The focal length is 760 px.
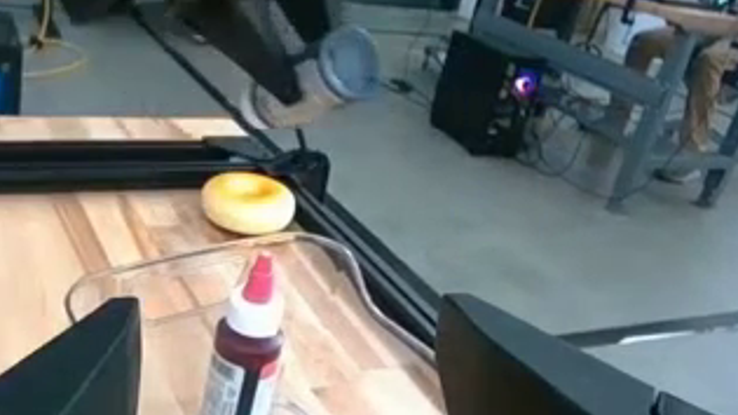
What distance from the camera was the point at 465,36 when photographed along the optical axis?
3.789m

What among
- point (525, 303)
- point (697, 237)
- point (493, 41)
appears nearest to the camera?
point (525, 303)

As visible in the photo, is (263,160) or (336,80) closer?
(336,80)

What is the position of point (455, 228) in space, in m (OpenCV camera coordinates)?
(0.309, 0.080, 2.989)

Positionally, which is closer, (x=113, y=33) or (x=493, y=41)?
(x=493, y=41)

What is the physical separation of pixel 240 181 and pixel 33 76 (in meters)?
3.101

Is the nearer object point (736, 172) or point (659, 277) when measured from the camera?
point (659, 277)

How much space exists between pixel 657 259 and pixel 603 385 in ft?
10.697

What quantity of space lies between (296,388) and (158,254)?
0.178 metres

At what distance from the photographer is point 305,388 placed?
483 mm

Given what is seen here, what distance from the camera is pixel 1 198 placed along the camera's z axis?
0.606 m

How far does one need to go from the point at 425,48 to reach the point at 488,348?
5.103 m

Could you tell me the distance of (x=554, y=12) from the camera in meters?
3.908

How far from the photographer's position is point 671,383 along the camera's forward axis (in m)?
2.337

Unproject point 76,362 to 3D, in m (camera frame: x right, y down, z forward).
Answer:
(-0.032, 0.017, 0.079)

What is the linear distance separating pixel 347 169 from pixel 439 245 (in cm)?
63.4

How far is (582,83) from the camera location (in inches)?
151.92

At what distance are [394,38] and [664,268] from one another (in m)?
2.955

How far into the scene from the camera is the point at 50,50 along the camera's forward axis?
3.759 meters

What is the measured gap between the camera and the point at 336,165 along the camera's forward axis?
330.2 centimetres

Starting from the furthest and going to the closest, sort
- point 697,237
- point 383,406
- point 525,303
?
point 697,237, point 525,303, point 383,406

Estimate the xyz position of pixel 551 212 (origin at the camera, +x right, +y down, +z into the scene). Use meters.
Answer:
(0.736, 0.020, 3.361)

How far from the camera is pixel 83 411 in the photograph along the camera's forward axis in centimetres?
7.1
